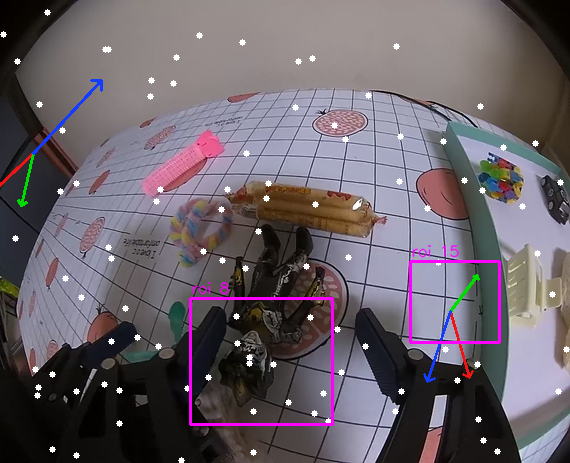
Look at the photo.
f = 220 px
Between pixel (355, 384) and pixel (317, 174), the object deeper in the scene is pixel (317, 174).
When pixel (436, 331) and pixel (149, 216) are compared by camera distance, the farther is pixel (149, 216).
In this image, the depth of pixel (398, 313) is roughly 11.8 cm.
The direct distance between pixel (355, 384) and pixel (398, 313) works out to 5.0 cm.
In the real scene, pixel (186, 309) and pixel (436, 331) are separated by 17.1 cm, point to point.
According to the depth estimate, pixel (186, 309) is 14.5 cm from the camera.
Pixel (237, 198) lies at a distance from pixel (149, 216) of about 13.8 cm.
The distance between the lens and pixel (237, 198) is 13.7 cm.
